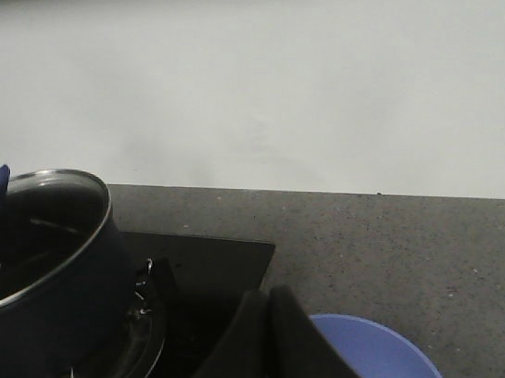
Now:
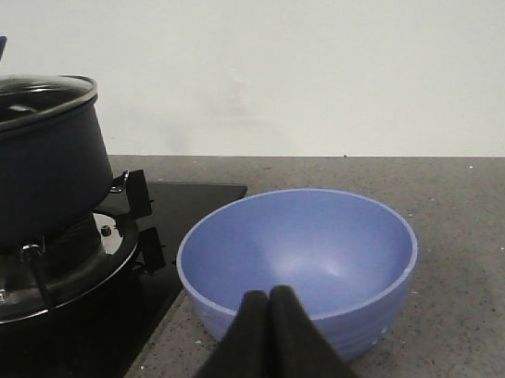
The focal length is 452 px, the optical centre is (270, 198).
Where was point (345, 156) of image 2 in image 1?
[378, 193]
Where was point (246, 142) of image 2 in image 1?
[272, 177]
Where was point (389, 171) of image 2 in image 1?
[427, 222]
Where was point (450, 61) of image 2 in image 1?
[500, 101]
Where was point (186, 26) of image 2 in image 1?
[202, 66]
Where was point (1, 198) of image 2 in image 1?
[25, 353]
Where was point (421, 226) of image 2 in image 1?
[462, 314]
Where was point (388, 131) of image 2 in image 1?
[426, 168]
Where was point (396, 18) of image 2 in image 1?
[437, 57]
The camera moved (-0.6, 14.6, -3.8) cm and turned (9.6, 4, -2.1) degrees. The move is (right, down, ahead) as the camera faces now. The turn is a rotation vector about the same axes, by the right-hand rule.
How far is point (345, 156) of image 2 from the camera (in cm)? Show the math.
Same point in image 1: (378, 193)
Lens distortion: small
Corrected for the turn = (378, 193) rotated by (-9.6, -4, 2.1) degrees = (345, 272)
Parallax in y = 272 - 156 = 116 px
Pixels from centre = 272 - 198 = 74 px
Depth = (focal length * move down - pixels from centre * move ahead) / parallax = (452 * 14.6 - 74 * (-3.8)) / 116 = (6599.2 - (-281.2)) / 116 = 6880.4 / 116 = 59.3 cm
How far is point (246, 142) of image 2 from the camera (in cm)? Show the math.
Same point in image 1: (272, 177)
Lens distortion: small
Corrected for the turn = (272, 177) rotated by (-9.6, -4, 2.1) degrees = (240, 253)
Parallax in y = 253 - 142 = 111 px
Pixels from centre = 253 - 198 = 55 px
Depth = (focal length * move down - pixels from centre * move ahead) / parallax = (452 * 14.6 - 55 * (-3.8)) / 111 = (6599.2 - (-209)) / 111 = 6808.2 / 111 = 61.3 cm
